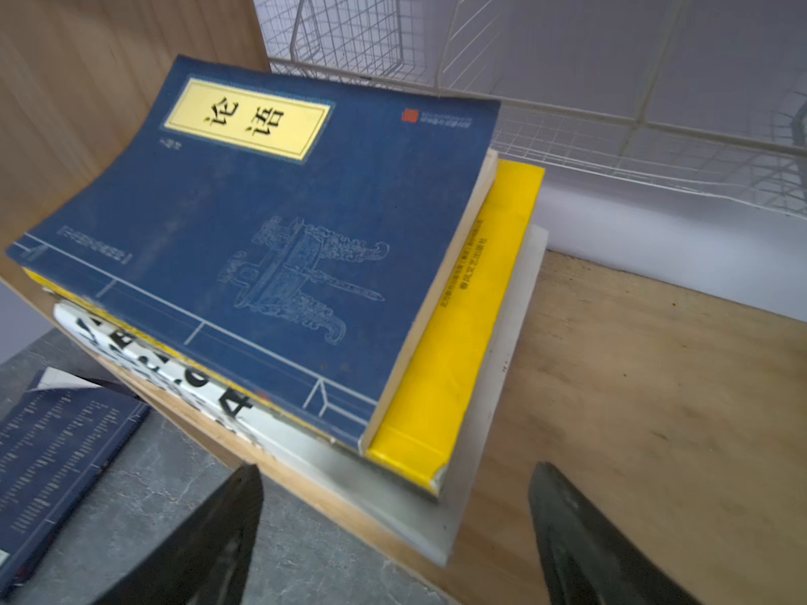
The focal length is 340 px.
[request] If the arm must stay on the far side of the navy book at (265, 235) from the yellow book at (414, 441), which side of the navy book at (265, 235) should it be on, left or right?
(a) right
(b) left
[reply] (b) left
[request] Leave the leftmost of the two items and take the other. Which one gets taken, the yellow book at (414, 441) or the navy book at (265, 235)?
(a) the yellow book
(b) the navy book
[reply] (a) the yellow book
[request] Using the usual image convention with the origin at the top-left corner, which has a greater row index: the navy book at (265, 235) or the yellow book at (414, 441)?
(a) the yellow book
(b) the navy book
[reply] (a) the yellow book
